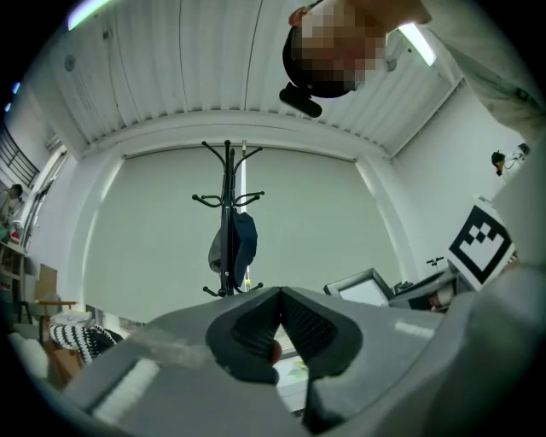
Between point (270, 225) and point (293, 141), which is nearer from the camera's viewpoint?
point (270, 225)

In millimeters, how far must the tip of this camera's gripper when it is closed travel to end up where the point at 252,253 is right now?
311

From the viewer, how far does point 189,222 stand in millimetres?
907

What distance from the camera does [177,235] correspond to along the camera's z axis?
843 millimetres

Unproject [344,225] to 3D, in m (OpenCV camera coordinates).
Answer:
(0.680, 0.045, 1.184)

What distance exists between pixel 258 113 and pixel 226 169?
1.395 m

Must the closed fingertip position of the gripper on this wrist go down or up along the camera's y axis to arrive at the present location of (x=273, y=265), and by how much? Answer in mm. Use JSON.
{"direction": "down", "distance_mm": 267}

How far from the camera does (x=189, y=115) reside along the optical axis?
1.078 meters

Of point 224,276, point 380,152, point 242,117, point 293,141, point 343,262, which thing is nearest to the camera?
point 224,276

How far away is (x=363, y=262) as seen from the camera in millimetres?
1062

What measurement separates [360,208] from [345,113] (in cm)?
132.7

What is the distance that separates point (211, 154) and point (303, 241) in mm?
1329

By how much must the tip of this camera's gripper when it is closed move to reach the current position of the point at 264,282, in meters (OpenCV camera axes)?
(-0.083, 0.379, 0.735)

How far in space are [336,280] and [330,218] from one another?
56.3 cm

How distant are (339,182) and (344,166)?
411mm

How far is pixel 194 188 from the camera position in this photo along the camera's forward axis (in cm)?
103.7

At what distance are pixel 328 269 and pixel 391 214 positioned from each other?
45.05 inches

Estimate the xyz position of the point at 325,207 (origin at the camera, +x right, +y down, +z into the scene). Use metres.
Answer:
(0.496, -0.133, 1.225)

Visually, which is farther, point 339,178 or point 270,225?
point 339,178

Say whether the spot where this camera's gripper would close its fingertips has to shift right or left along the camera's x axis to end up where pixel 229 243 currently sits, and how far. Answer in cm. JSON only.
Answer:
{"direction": "left", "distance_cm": 16.2}

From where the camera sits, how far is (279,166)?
1.335 m

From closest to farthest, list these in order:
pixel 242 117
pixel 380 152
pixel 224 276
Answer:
pixel 224 276, pixel 242 117, pixel 380 152

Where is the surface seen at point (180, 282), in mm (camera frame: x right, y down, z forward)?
(-660, 423, 722)

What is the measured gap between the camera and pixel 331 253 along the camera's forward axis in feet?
3.392

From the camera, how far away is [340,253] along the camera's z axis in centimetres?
105.4

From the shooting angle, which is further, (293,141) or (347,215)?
(293,141)

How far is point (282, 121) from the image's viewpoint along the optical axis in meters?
1.299
